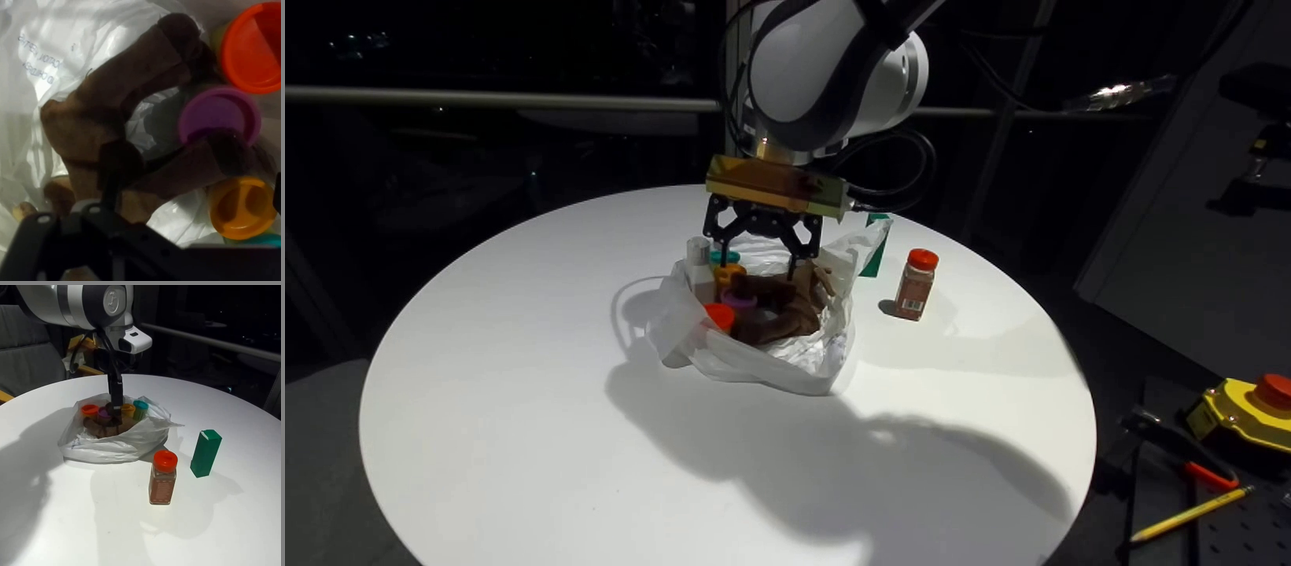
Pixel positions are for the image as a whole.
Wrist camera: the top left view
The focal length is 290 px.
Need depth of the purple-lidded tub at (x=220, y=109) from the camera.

18.0 cm

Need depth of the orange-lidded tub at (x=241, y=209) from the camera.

20.9 cm

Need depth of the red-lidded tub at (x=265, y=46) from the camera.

16.9 cm

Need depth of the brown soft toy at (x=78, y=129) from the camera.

18.5 cm

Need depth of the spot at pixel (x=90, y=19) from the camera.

19.5 cm

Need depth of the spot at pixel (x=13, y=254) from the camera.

9.0 cm

